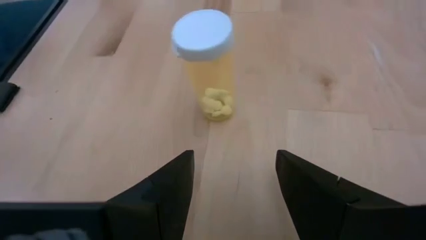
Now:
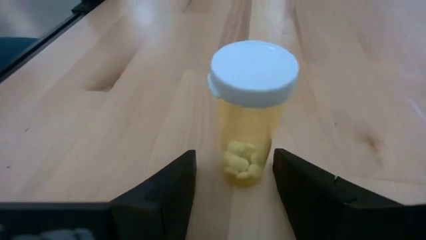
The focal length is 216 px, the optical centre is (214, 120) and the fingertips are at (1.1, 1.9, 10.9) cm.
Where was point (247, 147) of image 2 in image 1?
[221, 92]
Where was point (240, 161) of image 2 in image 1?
[215, 103]
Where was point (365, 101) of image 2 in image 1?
[329, 47]
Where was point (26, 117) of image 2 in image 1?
[54, 82]
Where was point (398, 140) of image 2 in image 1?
[349, 79]
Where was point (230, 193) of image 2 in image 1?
[208, 128]
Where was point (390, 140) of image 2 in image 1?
[343, 79]
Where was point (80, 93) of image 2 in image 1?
[91, 60]
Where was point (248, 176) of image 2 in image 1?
[221, 113]
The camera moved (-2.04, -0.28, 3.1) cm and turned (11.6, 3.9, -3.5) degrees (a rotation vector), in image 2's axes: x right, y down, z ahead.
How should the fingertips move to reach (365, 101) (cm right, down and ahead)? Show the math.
In image 1: (329, 47)
Lens distortion: small
Corrected for the turn = (329, 47) rotated by (-11.6, -3.9, 3.5) degrees = (309, 101)
Shift in x = 309 − 365 = -56 px
Pixels from centre = 309 − 214 = 95 px
Depth = (focal length × move right − pixels from centre × move ahead) / shift = (216 × (-2.04) − 95 × 3.1) / (-56) = (-440.64 − 294.5) / (-56) = -735.14 / (-56) = 13.1 cm
Right of the camera = (x − centre x) × depth / focal length = (365 − 214) × 13.1 / 216 = 9.2 cm
Down from the camera = (y − centre y) × depth / focal length = (101 − 120) × 13.1 / 216 = -1.2 cm
From the fingertips = (right, down, depth) − fingertips = (9.2, -1.2, 13.1) − (1.1, 1.9, 10.9) = (8.1, -3.1, 2.2) cm
Between the fingers? no
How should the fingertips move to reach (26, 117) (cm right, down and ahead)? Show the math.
In image 1: (54, 82)
Lens distortion: small
Corrected for the turn = (54, 82) rotated by (-11.6, -3.9, 3.5) degrees = (35, 115)
Shift in x = 35 − 26 = 9 px, too small to triangulate
Depth ≈ 13.4 cm
Right of the camera = (x − centre x) × depth / focal length = (26 − 214) × 13.4 / 216 = -11.7 cm
Down from the camera = (y − centre y) × depth / focal length = (117 − 120) × 13.4 / 216 = -0.2 cm
From the fingertips = (right, down, depth) − fingertips = (-11.7, -0.2, 13.4) − (1.1, 1.9, 10.9) = (-12.8, -2.1, 2.5) cm
Between the fingers? no
